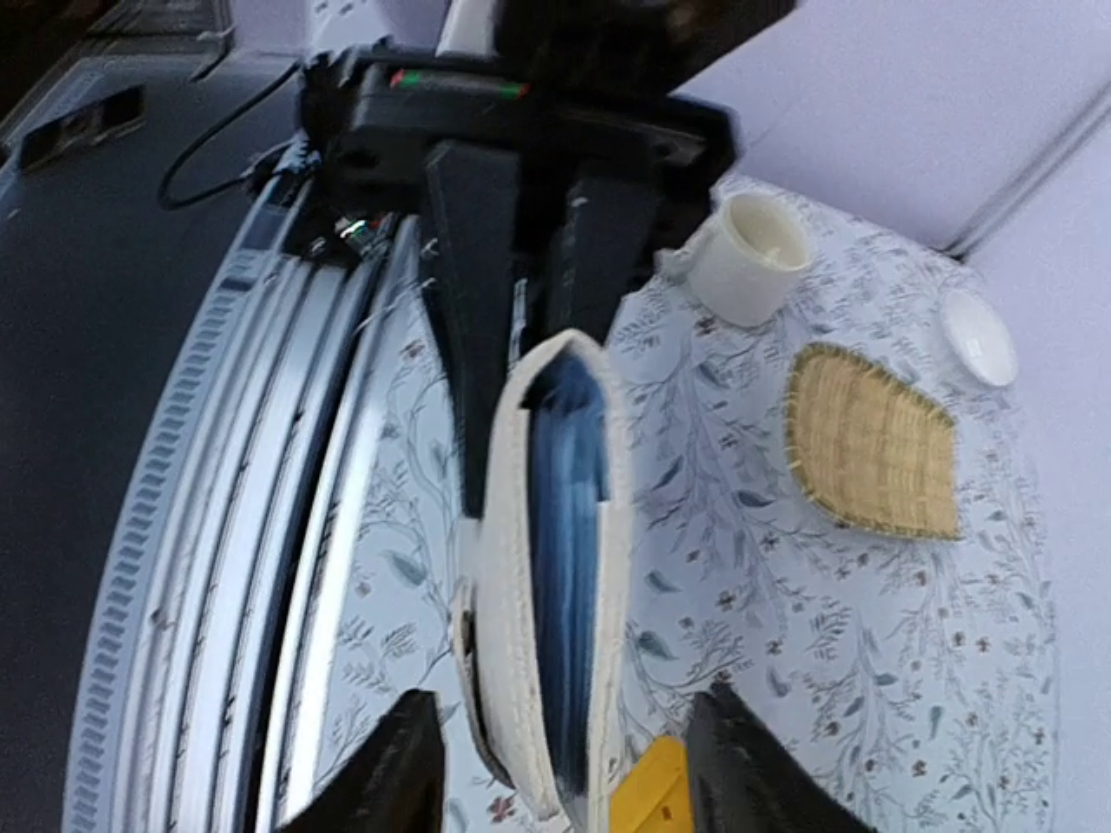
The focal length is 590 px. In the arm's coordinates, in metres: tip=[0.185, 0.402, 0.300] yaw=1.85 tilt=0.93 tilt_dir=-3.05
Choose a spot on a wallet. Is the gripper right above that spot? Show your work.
Wallet: at (542, 599)
Where the gripper would land: (565, 715)
Offset right in the picture ≈ -0.008 m
Offset up in the picture ≈ 0.018 m
Picture right, in the arm's axes = (cos(yaw), sin(yaw)) = (cos(1.85), sin(1.85)) = (-0.276, 0.961)
Picture up, in the arm's axes = (-sin(yaw), cos(yaw)) = (-0.961, -0.276)
Move = offset right × picture right + offset up × picture up = -0.008 × (-0.276, 0.961) + 0.018 × (-0.961, -0.276) = (-0.015, -0.013) m
Goal = tip + move = (0.185, 0.402) + (-0.015, -0.013) = (0.170, 0.389) m
Distance to move = √((-0.015)² + (-0.013)²) = 0.01985 m
Lined up (within 0.02 m)? 0.01985 < 0.02, so yes
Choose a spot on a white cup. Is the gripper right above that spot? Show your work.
White cup: at (735, 261)
Where the gripper would land: (565, 715)
Offset right in the picture ≈ 0.201 m
Offset up in the picture ≈ 0.320 m
Picture right, in the arm's axes = (cos(yaw), sin(yaw)) = (cos(1.85), sin(1.85)) = (-0.276, 0.961)
Picture up, in the arm's axes = (-sin(yaw), cos(yaw)) = (-0.961, -0.276)
Move = offset right × picture right + offset up × picture up = 0.201 × (-0.276, 0.961) + 0.320 × (-0.961, -0.276) = (-0.363, 0.105) m
Goal = tip + move = (0.185, 0.402) + (-0.363, 0.105) = (-0.178, 0.507) m
Distance to move = √((-0.363)² + 0.105²) = 0.378 m
Lined up (within 0.02 m)? 0.378 ≥ 0.02, so no
